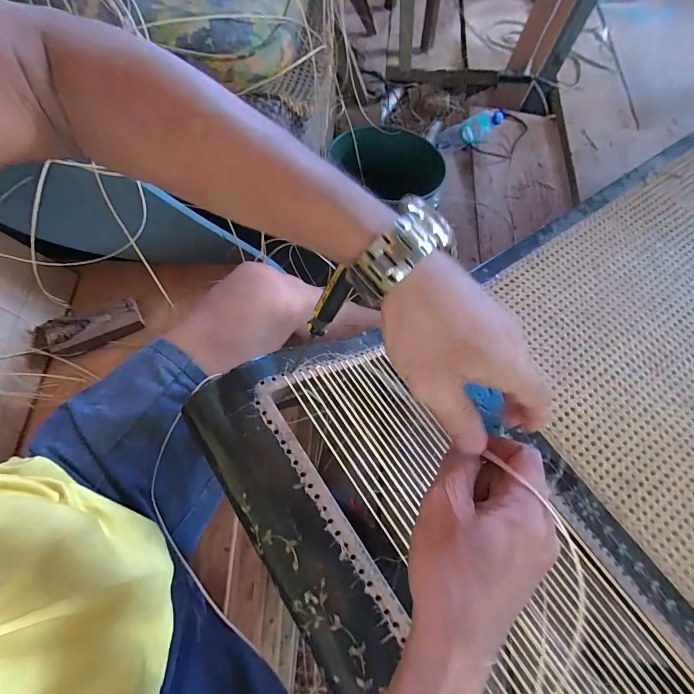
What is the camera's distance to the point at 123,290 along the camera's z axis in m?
0.627

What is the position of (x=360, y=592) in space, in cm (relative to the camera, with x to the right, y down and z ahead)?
(1.2, 21.9, 32.9)

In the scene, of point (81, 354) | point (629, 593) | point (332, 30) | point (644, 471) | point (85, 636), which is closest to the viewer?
point (85, 636)

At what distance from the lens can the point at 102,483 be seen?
15.73 inches

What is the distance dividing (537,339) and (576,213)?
10.95 inches

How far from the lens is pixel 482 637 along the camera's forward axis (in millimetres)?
187

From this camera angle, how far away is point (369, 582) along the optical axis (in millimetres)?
332

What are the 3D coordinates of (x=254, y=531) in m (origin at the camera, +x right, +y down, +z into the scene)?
(-0.090, 0.179, 0.358)

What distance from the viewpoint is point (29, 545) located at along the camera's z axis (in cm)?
27.1

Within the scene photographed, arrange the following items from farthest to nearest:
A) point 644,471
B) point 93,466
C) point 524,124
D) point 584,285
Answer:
point 524,124 > point 584,285 > point 644,471 > point 93,466

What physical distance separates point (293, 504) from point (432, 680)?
0.198 m

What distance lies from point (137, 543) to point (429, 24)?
5.536ft

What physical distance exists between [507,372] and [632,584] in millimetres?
463

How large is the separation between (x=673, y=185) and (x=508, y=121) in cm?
69.4

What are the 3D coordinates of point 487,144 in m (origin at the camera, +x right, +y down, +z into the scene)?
(0.455, -0.656, 1.195)

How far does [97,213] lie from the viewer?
48.0 centimetres

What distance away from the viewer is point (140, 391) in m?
0.437

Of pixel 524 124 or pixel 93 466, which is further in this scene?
pixel 524 124

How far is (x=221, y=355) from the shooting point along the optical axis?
46.8cm

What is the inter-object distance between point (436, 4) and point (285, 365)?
148.6cm

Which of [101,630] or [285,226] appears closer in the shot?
[285,226]

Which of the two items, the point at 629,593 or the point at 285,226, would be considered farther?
the point at 629,593

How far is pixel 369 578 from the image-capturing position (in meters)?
0.333
